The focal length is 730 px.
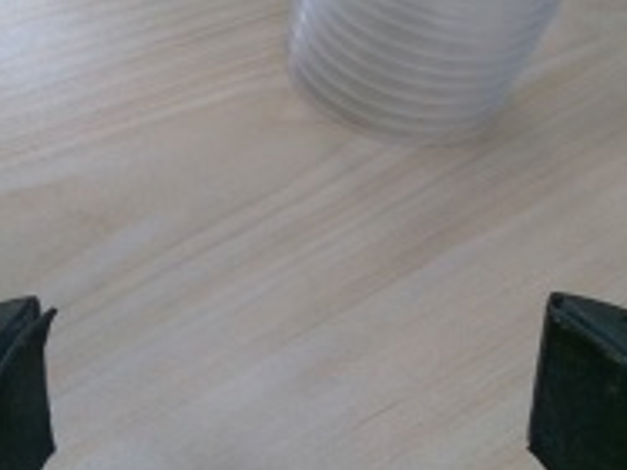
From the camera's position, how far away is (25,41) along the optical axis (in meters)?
0.21

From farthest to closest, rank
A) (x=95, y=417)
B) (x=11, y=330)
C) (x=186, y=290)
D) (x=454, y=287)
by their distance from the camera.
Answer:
(x=454, y=287)
(x=186, y=290)
(x=95, y=417)
(x=11, y=330)

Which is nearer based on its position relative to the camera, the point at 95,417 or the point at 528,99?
the point at 95,417

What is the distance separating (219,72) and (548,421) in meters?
0.15

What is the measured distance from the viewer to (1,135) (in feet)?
0.61

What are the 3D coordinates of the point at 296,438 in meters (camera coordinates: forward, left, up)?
(0.154, 0.004, -0.044)

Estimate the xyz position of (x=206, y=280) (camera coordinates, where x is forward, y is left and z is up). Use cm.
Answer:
(17.4, 2.6, -1.1)

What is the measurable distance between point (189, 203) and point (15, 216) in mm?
44

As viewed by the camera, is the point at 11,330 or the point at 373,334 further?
the point at 373,334

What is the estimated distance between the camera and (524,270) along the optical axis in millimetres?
201

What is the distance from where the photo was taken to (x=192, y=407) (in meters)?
0.15

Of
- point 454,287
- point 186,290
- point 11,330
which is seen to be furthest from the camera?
point 454,287

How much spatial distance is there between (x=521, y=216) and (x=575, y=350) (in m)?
0.12

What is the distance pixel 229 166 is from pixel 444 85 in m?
0.06

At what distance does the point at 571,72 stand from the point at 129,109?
0.15 meters

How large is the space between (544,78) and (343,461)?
0.16 metres

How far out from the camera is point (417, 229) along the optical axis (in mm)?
201

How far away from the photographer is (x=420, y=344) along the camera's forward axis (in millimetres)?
178

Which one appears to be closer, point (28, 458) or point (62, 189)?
point (28, 458)

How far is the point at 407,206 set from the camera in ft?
0.68

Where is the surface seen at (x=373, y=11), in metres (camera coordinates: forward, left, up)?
(0.196, -0.015, 0.057)

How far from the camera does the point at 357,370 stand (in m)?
0.17

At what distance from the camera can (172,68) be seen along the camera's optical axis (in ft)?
0.72
